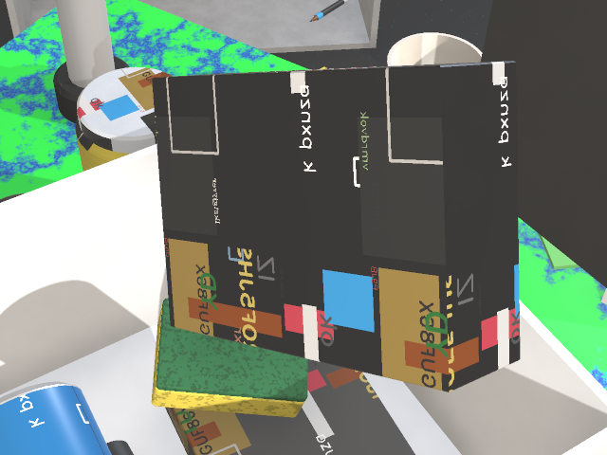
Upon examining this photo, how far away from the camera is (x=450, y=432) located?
66.3 centimetres

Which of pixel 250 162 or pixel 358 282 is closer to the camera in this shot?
pixel 358 282

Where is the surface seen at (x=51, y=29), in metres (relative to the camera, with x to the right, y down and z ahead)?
(-0.247, -0.194, 0.968)

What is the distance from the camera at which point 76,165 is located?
0.842 meters

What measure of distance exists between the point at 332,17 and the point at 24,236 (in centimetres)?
205.3

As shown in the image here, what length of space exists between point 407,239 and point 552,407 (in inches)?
5.90

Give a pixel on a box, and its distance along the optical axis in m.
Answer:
(347, 214), 0.485 m

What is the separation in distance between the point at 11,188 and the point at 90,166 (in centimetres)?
17.1

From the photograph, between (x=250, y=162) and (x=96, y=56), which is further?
(x=96, y=56)

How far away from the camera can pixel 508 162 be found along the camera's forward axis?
47.8 cm

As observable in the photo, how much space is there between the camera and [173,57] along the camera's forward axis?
94.5 centimetres

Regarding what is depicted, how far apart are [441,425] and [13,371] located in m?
0.293

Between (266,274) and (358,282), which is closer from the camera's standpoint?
(358,282)

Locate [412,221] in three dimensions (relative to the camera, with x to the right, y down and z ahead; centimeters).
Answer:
(5.0, -0.3, 45.7)

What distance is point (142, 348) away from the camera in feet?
2.335

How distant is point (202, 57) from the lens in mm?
946

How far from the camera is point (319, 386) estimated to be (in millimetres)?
661

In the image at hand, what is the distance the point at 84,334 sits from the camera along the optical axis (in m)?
0.689
